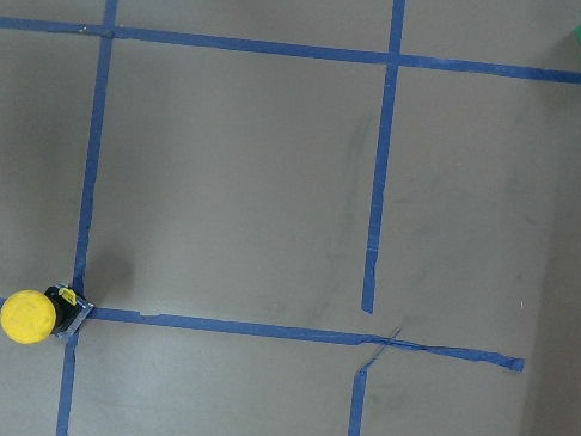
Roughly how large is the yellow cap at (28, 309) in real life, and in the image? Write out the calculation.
Real size ≈ 3.8 cm
Opposite edges: (28, 290), (28, 343)
Apparent size = 343 − 290 = 53 px
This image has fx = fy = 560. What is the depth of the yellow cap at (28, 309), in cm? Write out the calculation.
Distance = focal length × real size ÷ apparent size = 560 × 3.8 ÷ 53 = 40.2 cm
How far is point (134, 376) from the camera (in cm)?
46.5
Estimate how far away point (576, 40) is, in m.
0.465
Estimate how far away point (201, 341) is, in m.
0.464
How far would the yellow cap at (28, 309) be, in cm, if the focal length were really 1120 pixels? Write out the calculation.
Distance = focal length × real size ÷ apparent size = 1120 × 3.8 ÷ 53 = 80.3 cm
